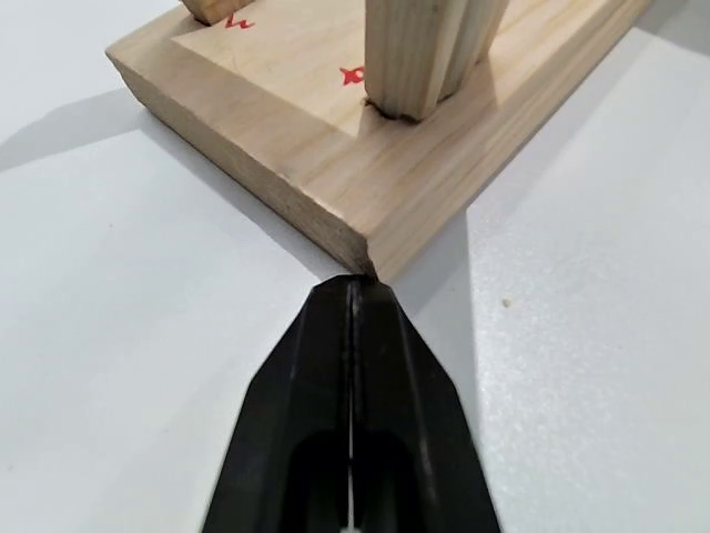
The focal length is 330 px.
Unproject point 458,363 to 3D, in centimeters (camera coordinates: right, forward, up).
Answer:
(2.8, 8.9, -2.3)

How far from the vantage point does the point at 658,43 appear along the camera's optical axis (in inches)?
5.72

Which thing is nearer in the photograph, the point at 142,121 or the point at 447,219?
the point at 447,219

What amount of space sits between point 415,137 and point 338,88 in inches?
1.31

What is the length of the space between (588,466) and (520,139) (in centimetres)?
9.9

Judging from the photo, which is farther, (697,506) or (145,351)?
(145,351)

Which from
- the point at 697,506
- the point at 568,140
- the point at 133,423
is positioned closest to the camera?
the point at 697,506

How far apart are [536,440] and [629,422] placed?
0.88 inches

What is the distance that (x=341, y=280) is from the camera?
0.288 ft

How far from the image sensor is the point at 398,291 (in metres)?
0.102

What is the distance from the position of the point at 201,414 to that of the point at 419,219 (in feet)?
0.257

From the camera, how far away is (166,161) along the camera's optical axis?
0.141m

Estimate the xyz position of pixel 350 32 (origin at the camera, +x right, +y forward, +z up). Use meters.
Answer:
(-0.001, 0.120, 0.086)

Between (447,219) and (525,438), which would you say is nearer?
(525,438)

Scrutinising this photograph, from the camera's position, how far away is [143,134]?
0.152m

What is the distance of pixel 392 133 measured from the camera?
0.092 metres

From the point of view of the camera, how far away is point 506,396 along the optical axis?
0.084 meters

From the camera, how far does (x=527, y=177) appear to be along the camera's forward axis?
11.6 cm

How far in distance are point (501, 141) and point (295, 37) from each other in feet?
0.273

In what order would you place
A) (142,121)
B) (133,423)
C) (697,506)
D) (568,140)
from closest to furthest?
(697,506)
(133,423)
(568,140)
(142,121)

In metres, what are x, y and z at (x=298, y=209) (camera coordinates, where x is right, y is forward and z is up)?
(-0.016, 0.097, 0.020)

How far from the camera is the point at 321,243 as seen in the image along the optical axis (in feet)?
0.347
